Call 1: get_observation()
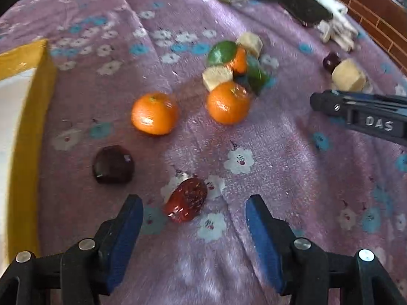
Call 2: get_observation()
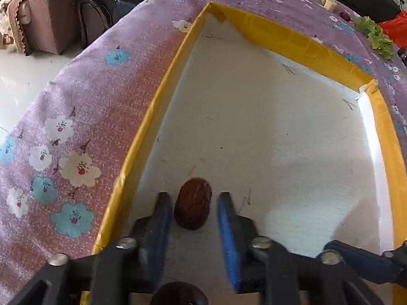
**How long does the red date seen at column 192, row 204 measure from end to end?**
1.2 inches

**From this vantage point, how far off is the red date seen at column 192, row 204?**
5.0 inches

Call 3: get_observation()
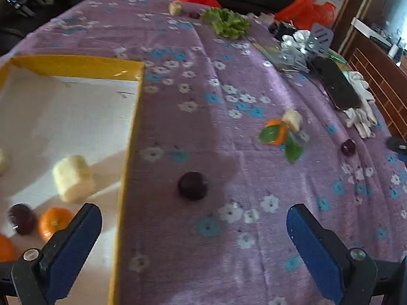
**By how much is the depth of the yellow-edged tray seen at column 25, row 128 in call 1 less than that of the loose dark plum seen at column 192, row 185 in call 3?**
3.2 inches

